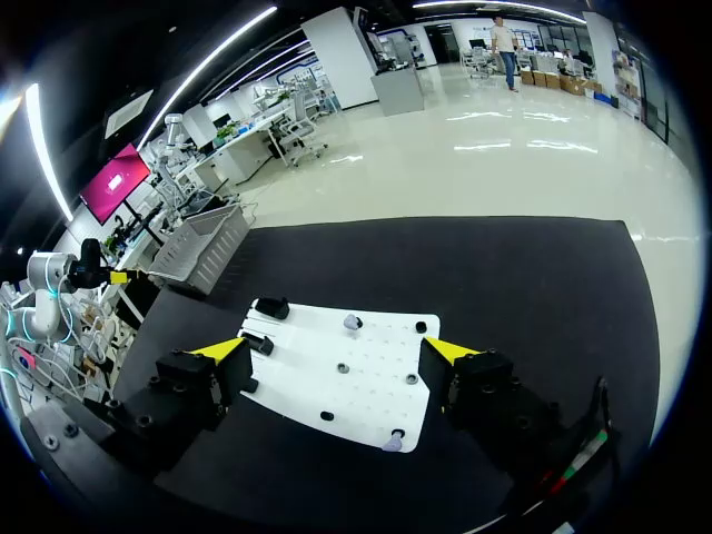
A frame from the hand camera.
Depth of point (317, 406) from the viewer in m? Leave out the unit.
0.23
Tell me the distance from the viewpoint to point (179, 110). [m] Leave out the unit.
4.16
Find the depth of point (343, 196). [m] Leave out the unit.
2.04
